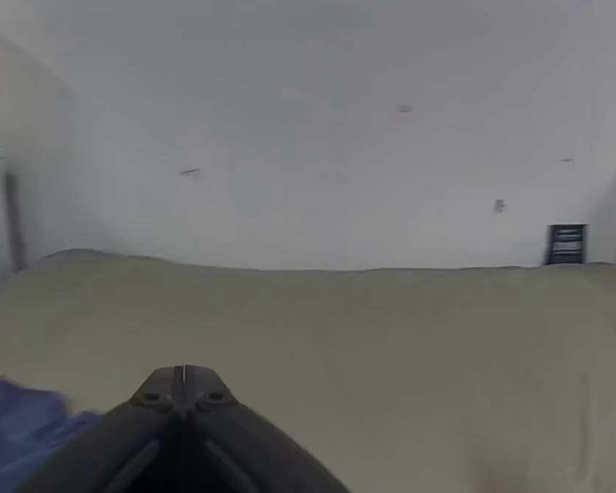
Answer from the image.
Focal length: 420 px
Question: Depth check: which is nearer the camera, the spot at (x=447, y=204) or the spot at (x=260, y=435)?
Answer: The spot at (x=260, y=435)

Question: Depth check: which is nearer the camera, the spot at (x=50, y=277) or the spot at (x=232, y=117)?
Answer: The spot at (x=50, y=277)

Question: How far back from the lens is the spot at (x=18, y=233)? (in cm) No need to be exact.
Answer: About 121 cm

